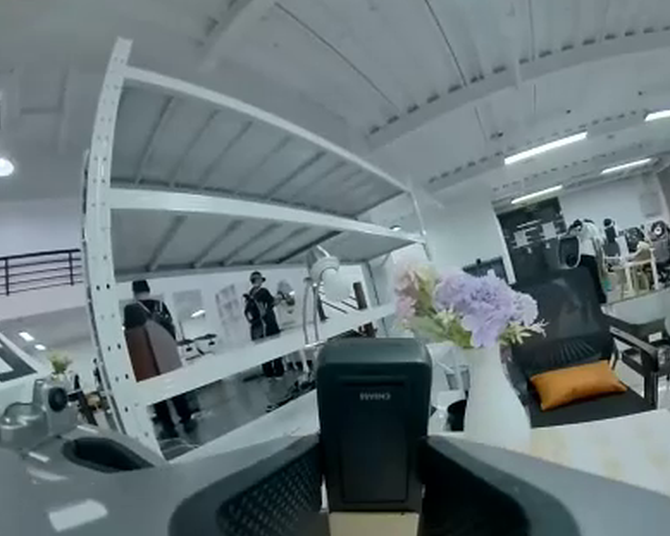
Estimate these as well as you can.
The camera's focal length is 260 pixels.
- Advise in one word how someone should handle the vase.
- Gently
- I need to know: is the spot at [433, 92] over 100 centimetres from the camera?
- Yes
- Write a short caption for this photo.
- Gripper view of a workshop-like room
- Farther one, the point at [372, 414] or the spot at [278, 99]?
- The spot at [278, 99]
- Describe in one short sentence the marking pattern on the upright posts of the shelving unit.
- The white posts have rows of small holes along them.
